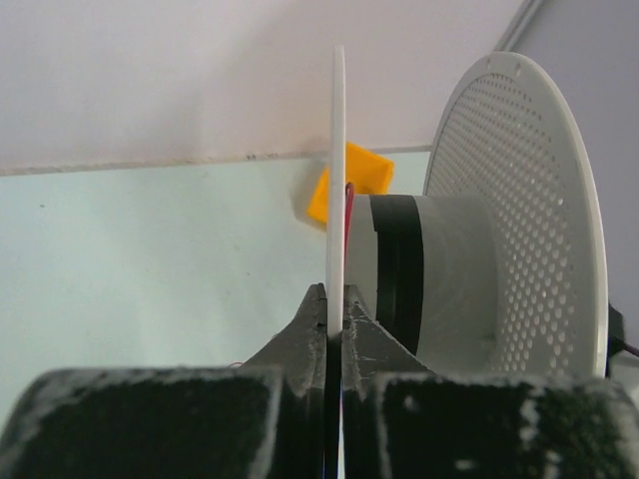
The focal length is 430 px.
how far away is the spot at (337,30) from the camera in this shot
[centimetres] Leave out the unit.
71.8
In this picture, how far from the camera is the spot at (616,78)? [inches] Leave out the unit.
28.9
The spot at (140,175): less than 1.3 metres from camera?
yes
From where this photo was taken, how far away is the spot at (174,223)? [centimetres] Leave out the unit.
69.9
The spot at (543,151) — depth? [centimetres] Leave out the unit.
12.6
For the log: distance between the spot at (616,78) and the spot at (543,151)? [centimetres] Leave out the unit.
80.9
